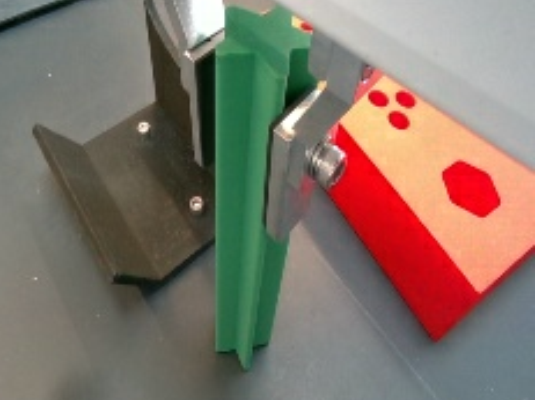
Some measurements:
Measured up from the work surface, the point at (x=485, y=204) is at 39 millimetres.
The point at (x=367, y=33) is 175 millimetres above the work surface.
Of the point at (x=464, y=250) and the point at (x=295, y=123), the point at (x=295, y=123) is higher.
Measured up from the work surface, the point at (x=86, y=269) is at 0 millimetres.
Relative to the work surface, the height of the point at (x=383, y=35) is 176 millimetres.
